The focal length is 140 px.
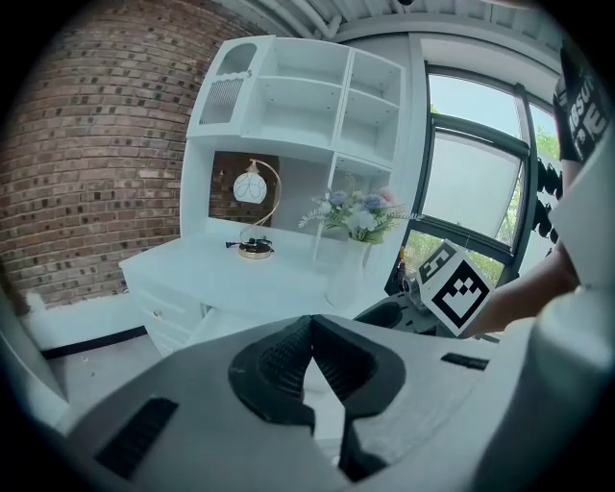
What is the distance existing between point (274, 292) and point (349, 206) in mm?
319

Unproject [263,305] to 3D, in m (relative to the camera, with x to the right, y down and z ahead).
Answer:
(-0.120, 0.158, 0.357)

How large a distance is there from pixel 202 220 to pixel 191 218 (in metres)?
0.100

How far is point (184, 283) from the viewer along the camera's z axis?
34.2 cm

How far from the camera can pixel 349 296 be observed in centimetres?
39.3

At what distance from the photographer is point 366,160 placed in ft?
1.808

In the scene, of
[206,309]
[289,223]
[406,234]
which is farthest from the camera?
[289,223]

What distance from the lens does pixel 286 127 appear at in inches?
27.39

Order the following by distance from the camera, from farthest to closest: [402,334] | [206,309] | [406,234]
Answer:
[406,234]
[206,309]
[402,334]

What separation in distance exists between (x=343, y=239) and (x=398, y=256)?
44.9 cm

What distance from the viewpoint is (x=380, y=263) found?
851 millimetres

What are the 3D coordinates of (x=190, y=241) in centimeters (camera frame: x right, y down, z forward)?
(-59.5, -1.7, 61.1)

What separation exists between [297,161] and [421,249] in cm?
125.5

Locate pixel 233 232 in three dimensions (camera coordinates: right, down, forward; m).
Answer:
(-0.477, -0.081, 0.845)

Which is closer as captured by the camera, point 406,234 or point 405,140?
point 405,140

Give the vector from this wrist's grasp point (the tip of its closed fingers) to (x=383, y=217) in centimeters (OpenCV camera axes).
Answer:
(15.5, -11.4, 18.6)

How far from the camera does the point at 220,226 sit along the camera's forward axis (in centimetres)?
83.2

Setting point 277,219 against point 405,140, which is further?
point 277,219

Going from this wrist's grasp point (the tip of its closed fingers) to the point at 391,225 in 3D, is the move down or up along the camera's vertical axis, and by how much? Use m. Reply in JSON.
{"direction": "up", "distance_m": 0.110}

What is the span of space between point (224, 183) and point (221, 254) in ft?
2.145

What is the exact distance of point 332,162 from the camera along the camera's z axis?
56.2cm

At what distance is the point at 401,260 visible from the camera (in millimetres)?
981

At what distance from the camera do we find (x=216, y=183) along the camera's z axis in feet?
2.891

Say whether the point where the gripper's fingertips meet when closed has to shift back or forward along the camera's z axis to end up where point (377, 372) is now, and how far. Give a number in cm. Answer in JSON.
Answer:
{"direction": "back", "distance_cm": 6.9}

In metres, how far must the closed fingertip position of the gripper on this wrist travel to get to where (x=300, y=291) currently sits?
0.352

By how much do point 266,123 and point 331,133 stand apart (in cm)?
38.0

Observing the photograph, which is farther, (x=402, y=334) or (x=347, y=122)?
(x=347, y=122)
